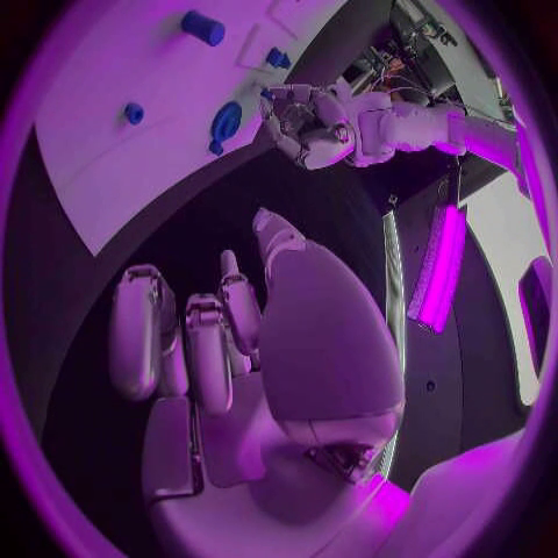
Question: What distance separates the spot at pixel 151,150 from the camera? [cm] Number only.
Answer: 12.2

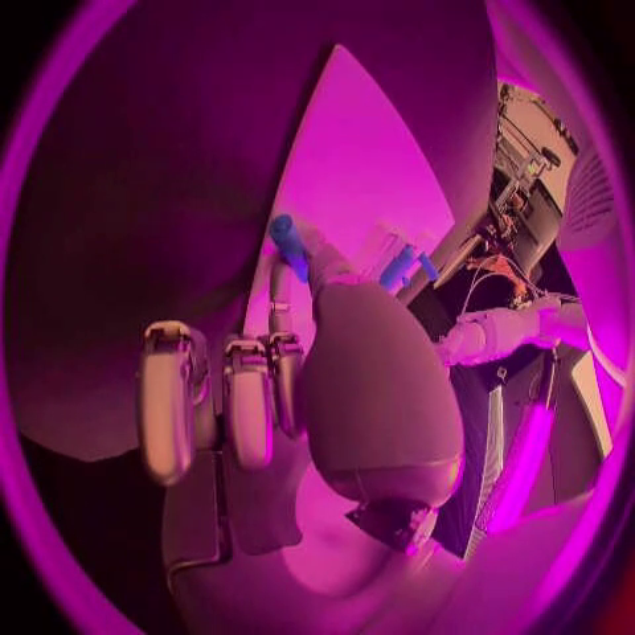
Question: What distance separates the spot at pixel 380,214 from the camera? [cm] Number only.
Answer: 14.6

